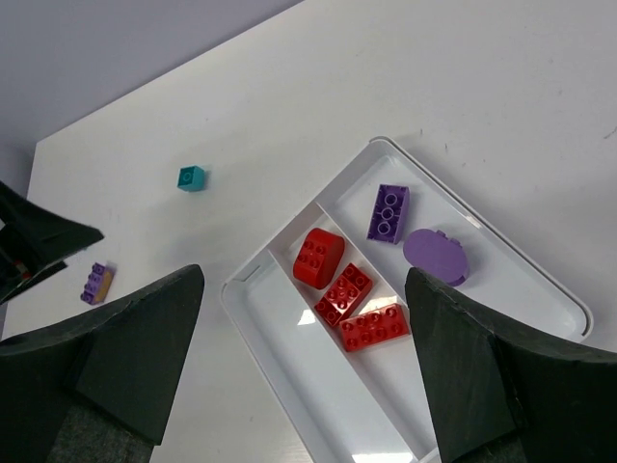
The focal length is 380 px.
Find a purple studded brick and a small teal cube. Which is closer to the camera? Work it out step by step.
Purple studded brick: at (388, 217), depth ≈ 41.0 cm
Small teal cube: at (191, 180), depth ≈ 55.0 cm
Compare the depths: 41.0 < 55.0
Closer: purple studded brick
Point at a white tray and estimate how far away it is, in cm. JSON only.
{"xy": [357, 407], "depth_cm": 38.0}
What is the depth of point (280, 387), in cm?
39.8
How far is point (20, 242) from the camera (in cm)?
34.5
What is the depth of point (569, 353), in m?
0.066
